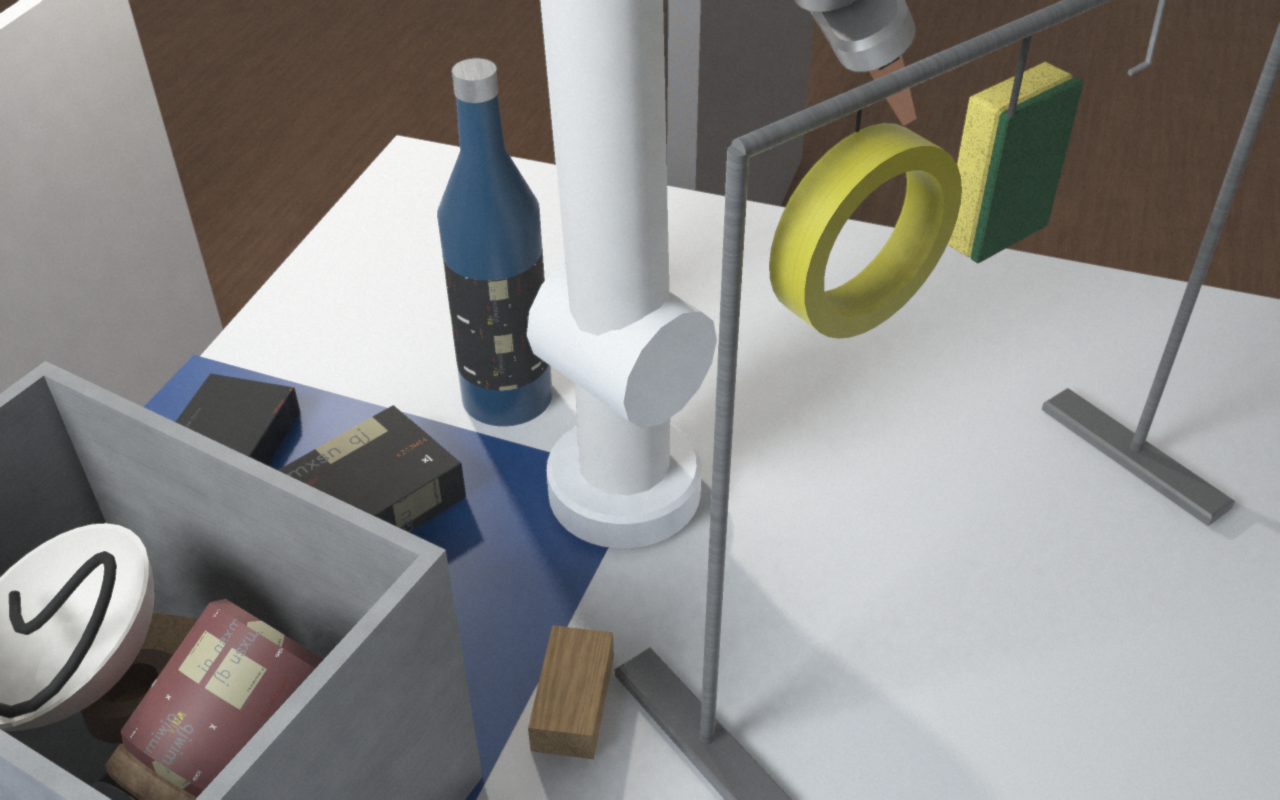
Q1. How far are the sponge located at [1013, 160] and the bowl located at [67, 626] from each other?
A: 36 inches
B: 23 inches
A1. B

Q2. What is the Euclidean distance between the surface at [401, 508] and the bottle located at [491, 261]?
A: 46 inches
B: 14 inches
C: 8 inches
D: 25 inches
A2. C

Q3. I need the depth offset of the surface at [325, 172] relative to the sponge located at [1013, 160], please.
A: 92 inches
B: 260 inches
C: 155 inches
A3. A

Q4. When you look at this picture and think about how far things are from the camera, which would you say is nearer, the bowl located at [67, 626] or the bottle located at [491, 261]?
A: the bottle
B: the bowl
A4. B

Q5. How much distance separates the camera from the surface at [475, 692]?
A: 8 inches
B: 17 inches
C: 4 inches
D: 35 inches
A5. D

